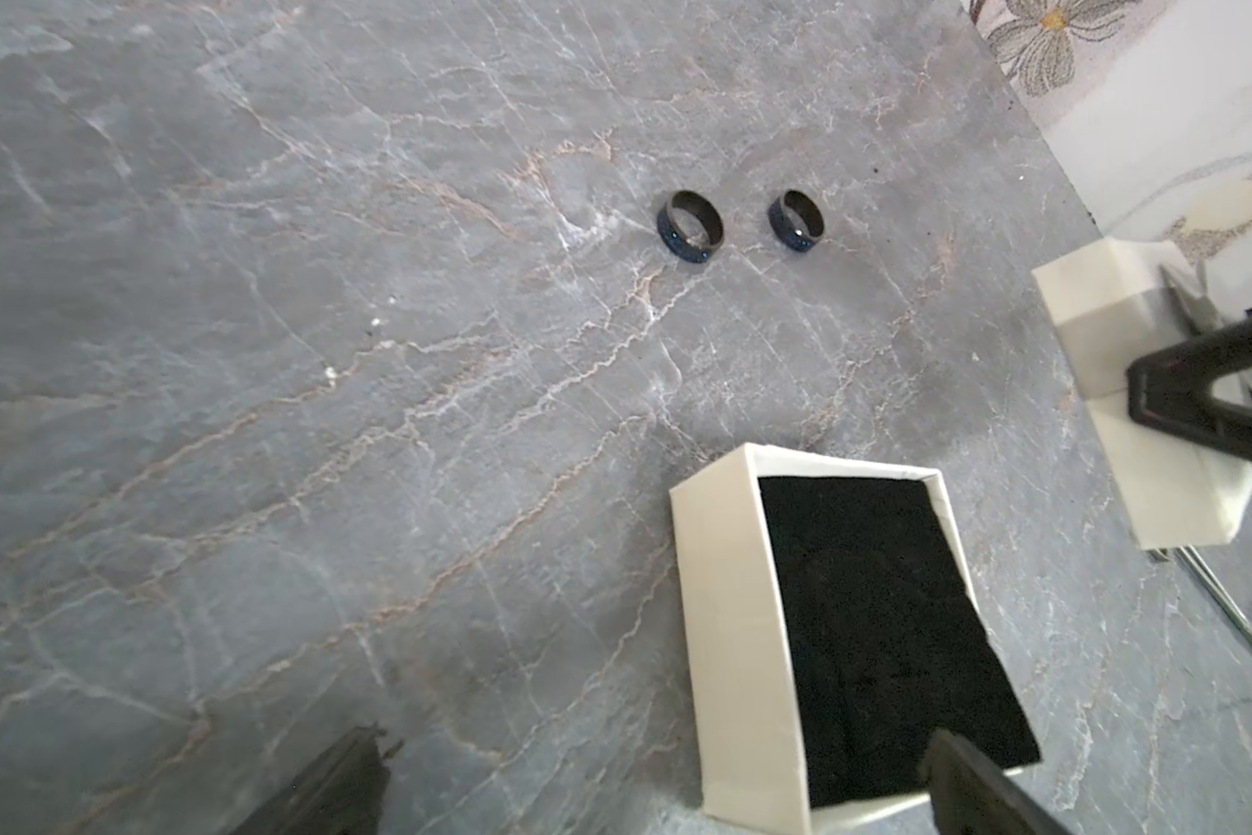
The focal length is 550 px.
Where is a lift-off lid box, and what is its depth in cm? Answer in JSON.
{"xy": [734, 640], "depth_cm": 11.9}
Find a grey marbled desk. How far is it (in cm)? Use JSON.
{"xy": [273, 384], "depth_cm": 11.1}
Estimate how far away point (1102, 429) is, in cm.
14.1
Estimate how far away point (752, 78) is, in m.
0.240
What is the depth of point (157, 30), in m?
0.122
